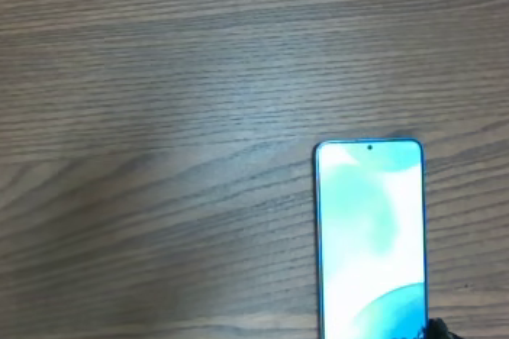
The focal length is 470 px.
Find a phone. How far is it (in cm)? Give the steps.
Location: (369, 170)
Edges: (318, 254), (423, 250)
Span in pixels = √((423 − 318)² + (254 − 250)²) = 105 px
Real span ≈ 7.4 cm
Depth = focal length × real span / span in pixels = 470 × 7.4 / 105 = 33.1 cm
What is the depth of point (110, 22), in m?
0.326
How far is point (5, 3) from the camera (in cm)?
32.4
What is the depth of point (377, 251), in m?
0.327
